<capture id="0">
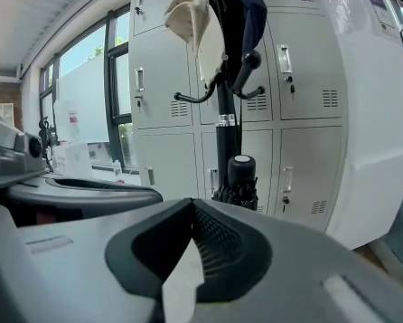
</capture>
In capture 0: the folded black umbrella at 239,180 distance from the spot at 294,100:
39.5 centimeters.
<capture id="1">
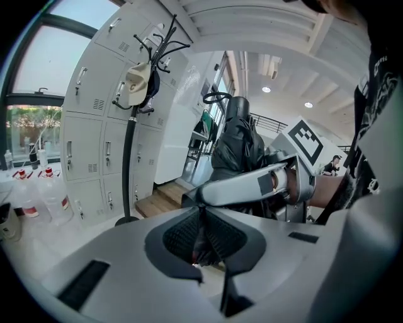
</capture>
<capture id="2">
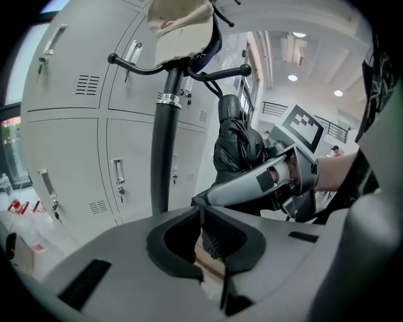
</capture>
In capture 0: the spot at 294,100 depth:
38.7 centimeters.
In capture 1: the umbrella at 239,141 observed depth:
11.6 centimeters.
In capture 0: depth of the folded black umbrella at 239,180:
20.3 centimeters.
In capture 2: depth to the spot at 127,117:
26.3 centimeters.
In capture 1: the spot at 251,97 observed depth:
510.3 centimeters.
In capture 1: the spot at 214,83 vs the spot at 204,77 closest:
The spot at 204,77.
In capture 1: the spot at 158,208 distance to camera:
97.6 centimeters.
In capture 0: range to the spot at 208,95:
26.5 centimeters.
